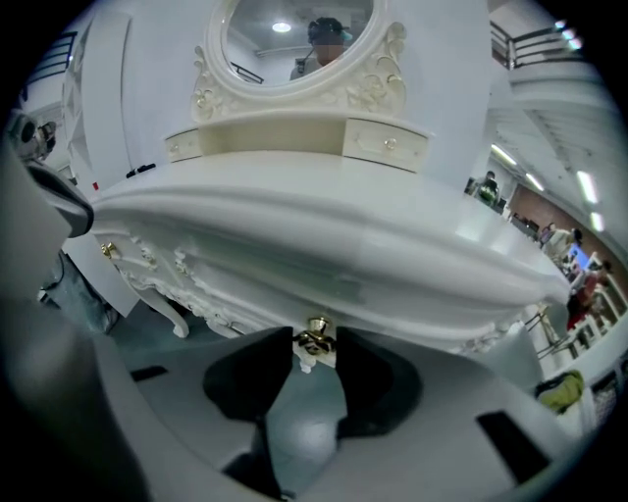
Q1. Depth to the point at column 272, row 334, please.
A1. 79 mm

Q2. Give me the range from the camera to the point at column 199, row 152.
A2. 302 mm

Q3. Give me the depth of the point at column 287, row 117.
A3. 247 mm

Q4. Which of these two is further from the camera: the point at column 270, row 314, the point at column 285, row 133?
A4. the point at column 285, row 133

